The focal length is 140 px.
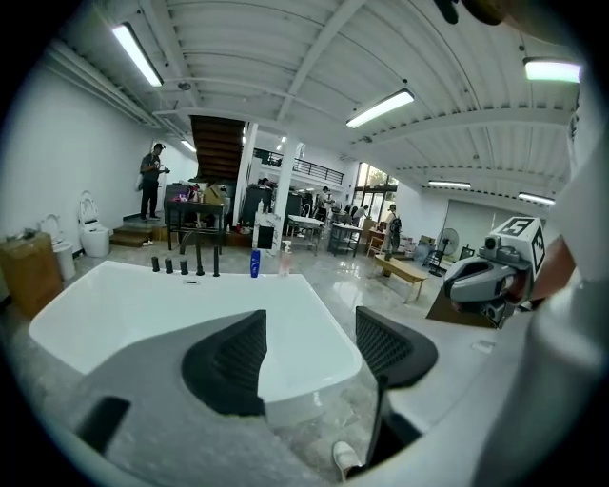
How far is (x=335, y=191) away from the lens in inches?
230.54

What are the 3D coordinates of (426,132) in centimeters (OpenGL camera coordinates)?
(185.9, 172.8, -156.0)

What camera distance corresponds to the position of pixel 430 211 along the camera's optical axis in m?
4.549

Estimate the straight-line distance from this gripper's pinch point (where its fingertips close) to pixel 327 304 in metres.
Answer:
1.723

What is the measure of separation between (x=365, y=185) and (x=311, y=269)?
4.653 metres

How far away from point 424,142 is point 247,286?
147.53 inches

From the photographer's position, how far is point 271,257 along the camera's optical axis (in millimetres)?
2720

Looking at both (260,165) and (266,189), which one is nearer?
(266,189)

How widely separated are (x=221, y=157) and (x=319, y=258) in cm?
389.9

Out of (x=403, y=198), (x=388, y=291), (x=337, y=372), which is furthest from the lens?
(x=403, y=198)

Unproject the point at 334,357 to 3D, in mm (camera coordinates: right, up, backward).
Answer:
(97, -460, -470)

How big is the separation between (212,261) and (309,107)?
3189 mm

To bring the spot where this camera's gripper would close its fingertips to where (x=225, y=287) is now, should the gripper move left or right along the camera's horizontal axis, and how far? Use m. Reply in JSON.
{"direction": "left", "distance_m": 0.530}

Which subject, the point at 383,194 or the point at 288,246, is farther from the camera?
the point at 383,194

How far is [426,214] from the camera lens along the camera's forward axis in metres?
4.701

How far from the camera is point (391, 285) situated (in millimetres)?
2436

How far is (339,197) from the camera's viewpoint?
596.0cm

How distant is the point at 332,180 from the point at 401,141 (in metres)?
3.497

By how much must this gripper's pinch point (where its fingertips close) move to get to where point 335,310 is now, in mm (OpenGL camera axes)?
(292, -768, -1463)

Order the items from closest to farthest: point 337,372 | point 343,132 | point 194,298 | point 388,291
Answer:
point 337,372 < point 194,298 < point 388,291 < point 343,132

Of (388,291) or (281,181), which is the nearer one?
(388,291)

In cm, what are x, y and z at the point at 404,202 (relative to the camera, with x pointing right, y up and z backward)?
(412.5, 169.1, -545.6)

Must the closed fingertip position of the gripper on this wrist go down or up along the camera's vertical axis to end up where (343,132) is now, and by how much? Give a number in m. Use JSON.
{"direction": "up", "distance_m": 2.502}

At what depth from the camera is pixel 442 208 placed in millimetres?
4132

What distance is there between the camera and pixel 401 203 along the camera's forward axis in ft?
18.321

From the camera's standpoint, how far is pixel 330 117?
89.16 inches

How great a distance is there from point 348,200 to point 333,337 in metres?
6.040
